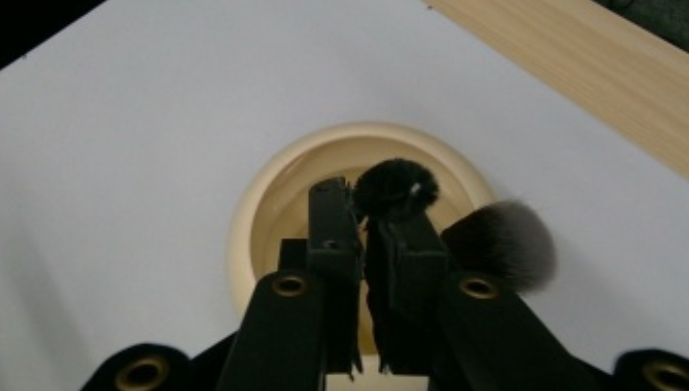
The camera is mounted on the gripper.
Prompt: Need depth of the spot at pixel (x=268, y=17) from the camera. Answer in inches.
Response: 13.1

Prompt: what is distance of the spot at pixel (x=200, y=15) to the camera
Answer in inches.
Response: 13.4

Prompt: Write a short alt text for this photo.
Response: Black gripper over a cream bowl, with dark fuzzy tufts

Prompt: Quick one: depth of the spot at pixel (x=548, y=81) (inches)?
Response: 12.3

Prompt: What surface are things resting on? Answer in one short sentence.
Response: They are resting on a plain white surface.

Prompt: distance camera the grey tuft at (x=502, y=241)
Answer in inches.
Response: 5.0

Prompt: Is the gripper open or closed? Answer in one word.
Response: Closed

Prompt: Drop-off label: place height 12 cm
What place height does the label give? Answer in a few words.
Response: 12 cm

